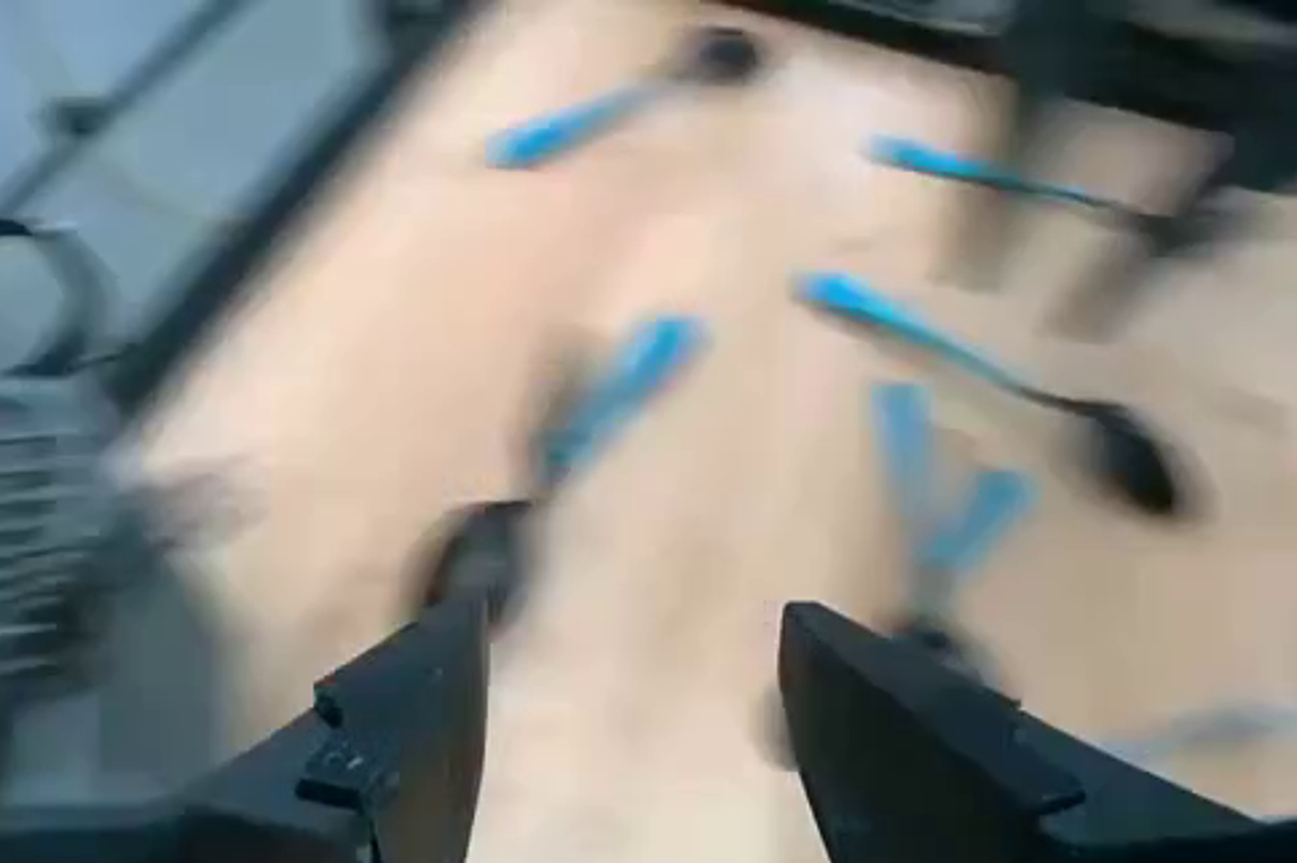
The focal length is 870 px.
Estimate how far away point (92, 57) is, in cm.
174.9
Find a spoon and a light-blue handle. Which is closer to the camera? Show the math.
Spoon: at (1126, 454), depth ≈ 38.5 cm
Light-blue handle: at (829, 290), depth ≈ 42.7 cm
Compare the depths: 38.5 < 42.7
Closer to the camera: spoon
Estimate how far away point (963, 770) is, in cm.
6.5
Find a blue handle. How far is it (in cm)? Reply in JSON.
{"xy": [550, 135], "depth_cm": 47.9}
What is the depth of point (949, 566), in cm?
35.3
